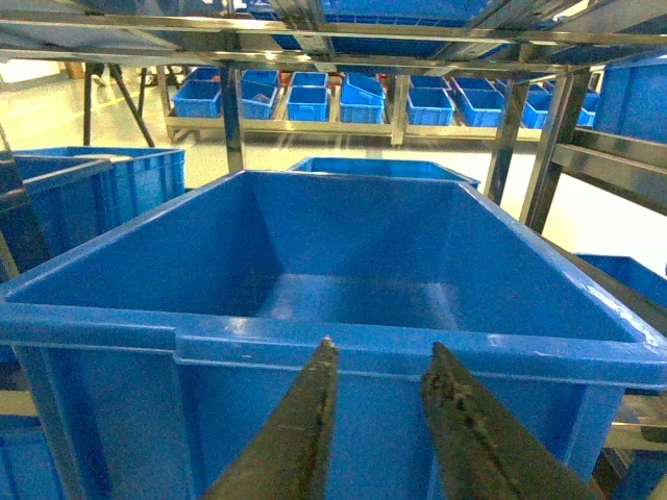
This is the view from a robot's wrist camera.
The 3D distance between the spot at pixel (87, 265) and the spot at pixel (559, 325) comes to 32.2 centimetres.
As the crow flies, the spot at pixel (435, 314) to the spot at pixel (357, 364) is 42.2 centimetres.
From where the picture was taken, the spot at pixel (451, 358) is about 9.4 centimetres away.
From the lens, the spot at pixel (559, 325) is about 28.2 centimetres away.
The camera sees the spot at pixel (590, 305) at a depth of 24.8 centimetres.
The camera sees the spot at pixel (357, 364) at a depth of 18.8 centimetres.
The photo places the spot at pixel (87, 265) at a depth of 28.1 centimetres.
